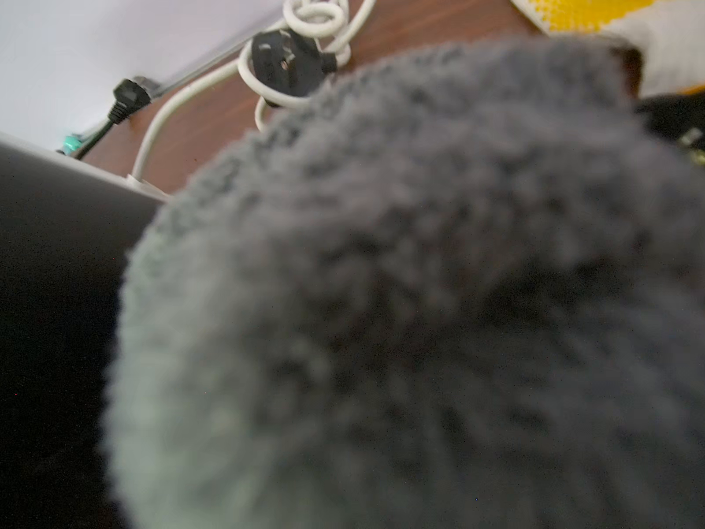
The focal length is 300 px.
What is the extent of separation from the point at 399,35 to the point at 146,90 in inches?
14.11

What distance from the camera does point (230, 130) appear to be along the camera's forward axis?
28.4 centimetres

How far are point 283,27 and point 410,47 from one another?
0.284 feet

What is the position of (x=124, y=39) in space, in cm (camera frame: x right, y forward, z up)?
(-25.2, 32.1, 23.1)

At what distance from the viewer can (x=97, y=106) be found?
1.382 feet

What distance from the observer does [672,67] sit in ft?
0.44

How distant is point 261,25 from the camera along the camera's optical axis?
300mm

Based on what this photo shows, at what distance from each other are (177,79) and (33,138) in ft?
1.12

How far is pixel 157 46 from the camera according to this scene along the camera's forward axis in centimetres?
33.0

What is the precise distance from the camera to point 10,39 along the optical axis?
1.069ft

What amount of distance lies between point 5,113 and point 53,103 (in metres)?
0.10

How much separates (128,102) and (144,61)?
67mm

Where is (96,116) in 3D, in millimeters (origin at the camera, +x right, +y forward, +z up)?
(-387, 439, 208)

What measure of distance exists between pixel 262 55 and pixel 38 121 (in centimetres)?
50.9

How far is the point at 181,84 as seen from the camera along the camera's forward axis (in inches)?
14.09

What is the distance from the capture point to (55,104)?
41.8cm

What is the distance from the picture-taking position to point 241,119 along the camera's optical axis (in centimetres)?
28.0

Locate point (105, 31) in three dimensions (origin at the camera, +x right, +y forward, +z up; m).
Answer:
(-0.265, 0.313, 0.233)
